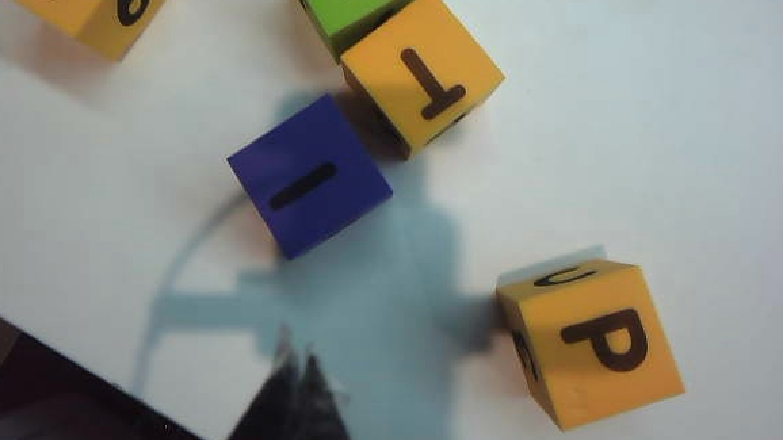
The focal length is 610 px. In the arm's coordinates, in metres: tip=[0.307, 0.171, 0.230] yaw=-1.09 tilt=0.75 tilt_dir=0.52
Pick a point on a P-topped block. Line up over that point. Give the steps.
P-topped block: at (589, 345)
Where the gripper would land: (356, 291)
Gap right in the picture ~ 0.093 m
Gap up in the picture ~ -0.015 m
Picture right, in the arm's axes = (cos(yaw), sin(yaw)) = (cos(-1.09), sin(-1.09)) = (0.462, -0.887)
Picture up, in the arm's axes = (-sin(yaw), cos(yaw)) = (0.887, 0.462)
Move = gap right * picture right + gap up * picture up = 0.093 * (0.462, -0.887) + (-0.015) * (0.887, 0.462) = (0.030, -0.089) m
Goal = tip + move = (0.307, 0.171) + (0.030, -0.089) = (0.337, 0.082) m
Length of the move = sqrt(0.030**2 + (-0.089)**2) = 0.094 m
Lined up already (within 0.02 m)? 0.094 >= 0.02, so no
